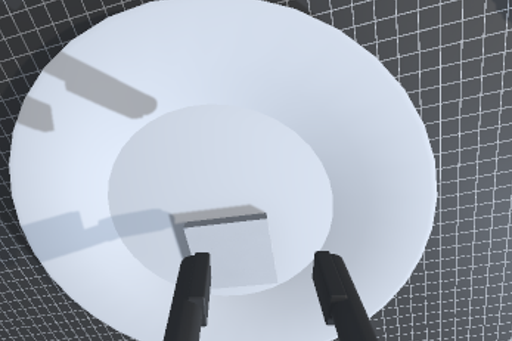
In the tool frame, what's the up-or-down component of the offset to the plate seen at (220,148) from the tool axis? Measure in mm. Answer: Up 31 mm
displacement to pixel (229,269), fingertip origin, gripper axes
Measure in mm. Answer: Left 16 mm, down 57 mm, forward 56 mm
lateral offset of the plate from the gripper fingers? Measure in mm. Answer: Left 21 mm
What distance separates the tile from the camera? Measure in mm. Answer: 208 mm
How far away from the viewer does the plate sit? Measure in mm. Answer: 186 mm
